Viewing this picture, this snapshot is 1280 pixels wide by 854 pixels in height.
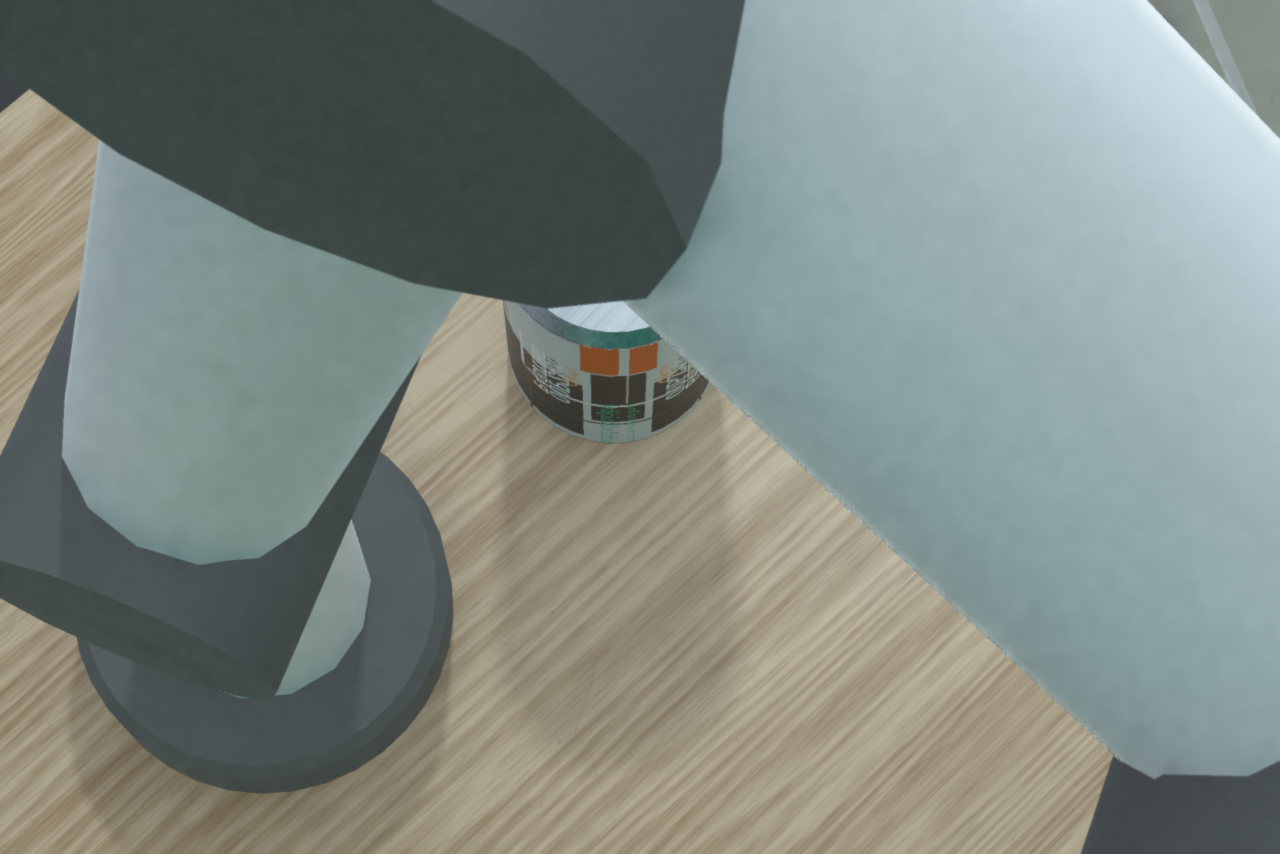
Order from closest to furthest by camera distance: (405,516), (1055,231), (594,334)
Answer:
(1055,231) → (594,334) → (405,516)

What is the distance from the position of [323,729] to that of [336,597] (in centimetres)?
6.7

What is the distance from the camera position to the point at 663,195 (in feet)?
0.94

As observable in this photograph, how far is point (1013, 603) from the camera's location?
335mm

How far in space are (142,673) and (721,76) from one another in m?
0.61

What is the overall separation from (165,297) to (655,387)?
1.381 ft

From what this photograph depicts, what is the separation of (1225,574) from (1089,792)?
0.59 meters

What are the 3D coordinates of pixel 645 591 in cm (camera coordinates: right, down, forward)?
(0.2, 5.6, 91.8)

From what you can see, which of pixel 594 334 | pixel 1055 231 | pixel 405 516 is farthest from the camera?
pixel 405 516

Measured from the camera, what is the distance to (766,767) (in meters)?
0.90

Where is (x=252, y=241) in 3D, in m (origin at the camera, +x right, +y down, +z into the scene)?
(-0.059, -0.028, 0.408)

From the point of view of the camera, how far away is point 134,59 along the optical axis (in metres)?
0.31

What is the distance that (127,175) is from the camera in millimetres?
436

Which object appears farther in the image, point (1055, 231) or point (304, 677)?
point (304, 677)

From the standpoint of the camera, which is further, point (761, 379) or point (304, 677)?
point (304, 677)

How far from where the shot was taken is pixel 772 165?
0.30 metres

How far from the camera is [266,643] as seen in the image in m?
0.70

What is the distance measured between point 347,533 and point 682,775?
161mm

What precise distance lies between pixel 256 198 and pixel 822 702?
591 mm

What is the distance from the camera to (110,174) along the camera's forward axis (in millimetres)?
451

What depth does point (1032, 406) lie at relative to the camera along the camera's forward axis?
31.3 centimetres

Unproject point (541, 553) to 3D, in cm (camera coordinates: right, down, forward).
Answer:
(-3.4, 4.4, 92.1)
